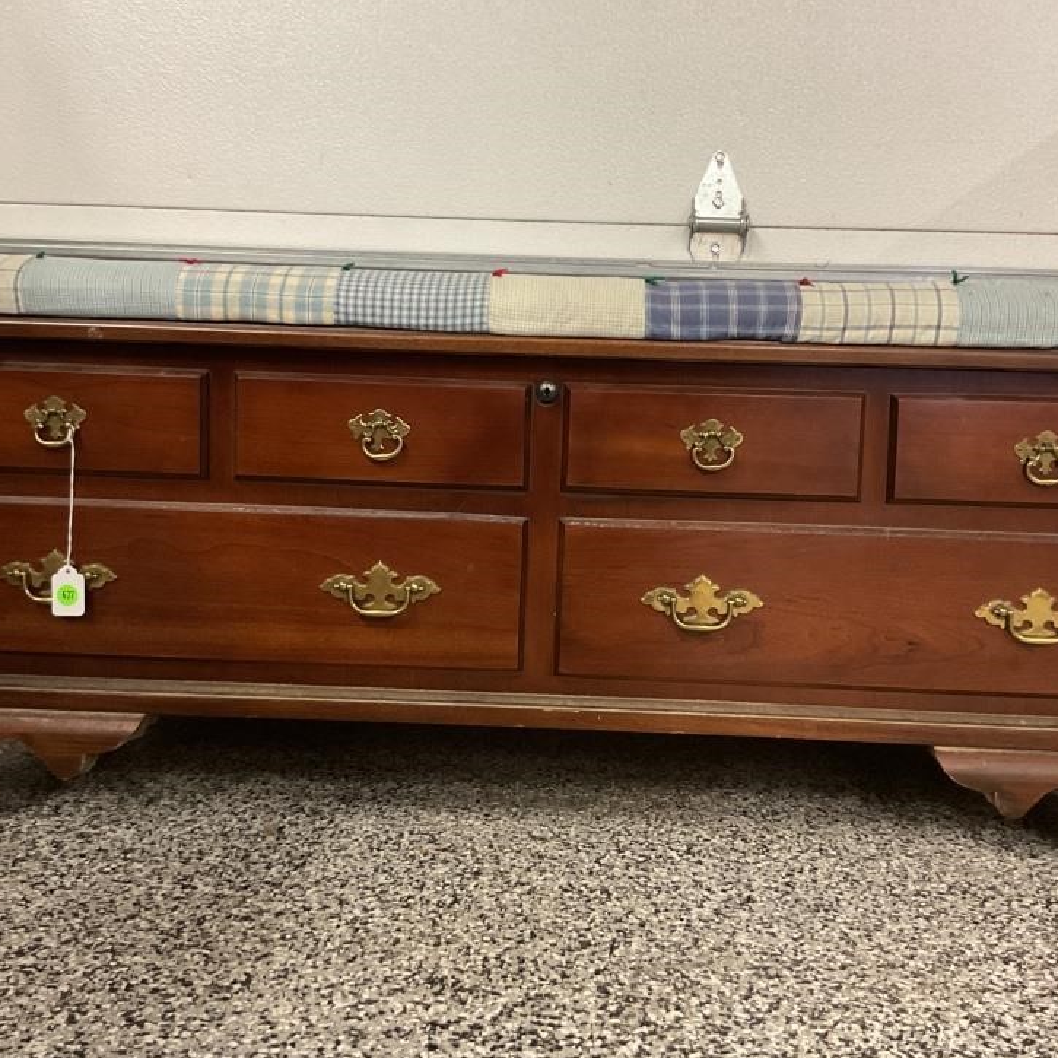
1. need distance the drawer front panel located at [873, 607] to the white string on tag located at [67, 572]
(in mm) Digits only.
674
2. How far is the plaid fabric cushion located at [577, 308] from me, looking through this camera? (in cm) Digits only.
114.0
